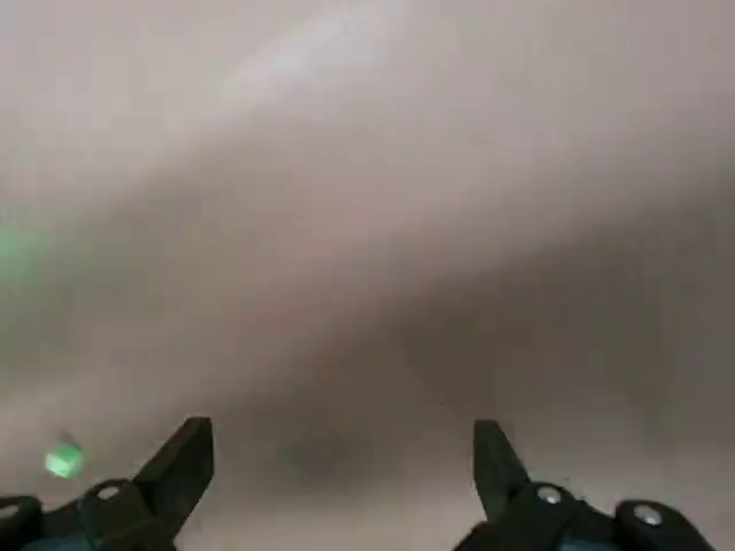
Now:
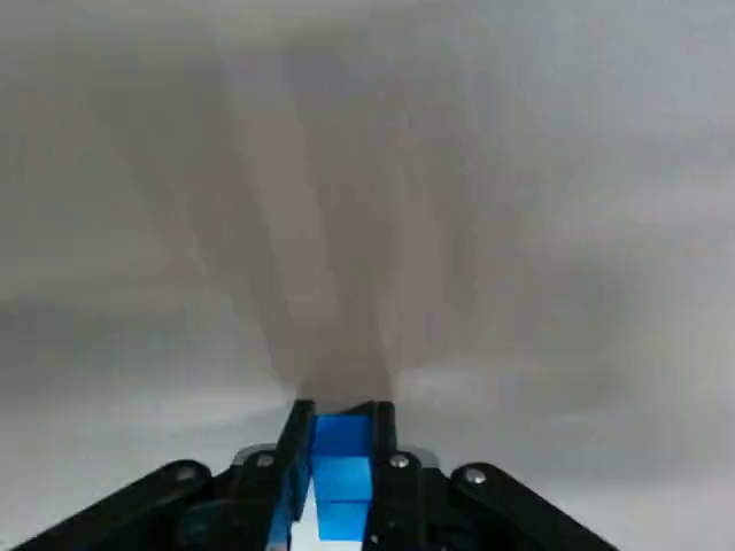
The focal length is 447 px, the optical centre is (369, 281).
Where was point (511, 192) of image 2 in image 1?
[613, 453]
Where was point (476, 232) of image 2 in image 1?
[602, 468]
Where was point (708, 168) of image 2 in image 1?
[701, 437]
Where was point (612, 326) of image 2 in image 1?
[683, 501]
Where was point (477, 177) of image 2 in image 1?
[596, 449]
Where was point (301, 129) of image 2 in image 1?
[521, 441]
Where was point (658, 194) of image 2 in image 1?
[682, 448]
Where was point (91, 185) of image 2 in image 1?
[444, 465]
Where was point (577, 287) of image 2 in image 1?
[657, 485]
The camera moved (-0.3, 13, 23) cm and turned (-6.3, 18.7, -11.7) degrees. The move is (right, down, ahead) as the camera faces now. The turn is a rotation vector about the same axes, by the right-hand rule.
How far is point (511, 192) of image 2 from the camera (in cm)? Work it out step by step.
Match in image 1: (613, 453)
Lens distortion: small
With the camera's turn undone = (613, 453) rotated by (6.3, -18.7, 11.7) degrees = (414, 411)
Shift in y = 411 - 192 = 219 px
Pixels from centre = 411 - 281 = 130 px
Depth = (focal length * move down - pixels from centre * move ahead) / shift = (447 * 13 - 130 * 23) / 219 = (5811 - 2990) / 219 = 2821 / 219 = 12.9 cm
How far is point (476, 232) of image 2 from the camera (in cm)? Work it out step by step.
Match in image 1: (602, 468)
Lens distortion: small
With the camera's turn undone = (602, 468) rotated by (6.3, -18.7, 11.7) degrees = (403, 422)
Shift in y = 422 - 232 = 190 px
Pixels from centre = 422 - 281 = 141 px
Depth = (focal length * move down - pixels from centre * move ahead) / shift = (447 * 13 - 141 * 23) / 190 = (5811 - 3243) / 190 = 2568 / 190 = 13.5 cm
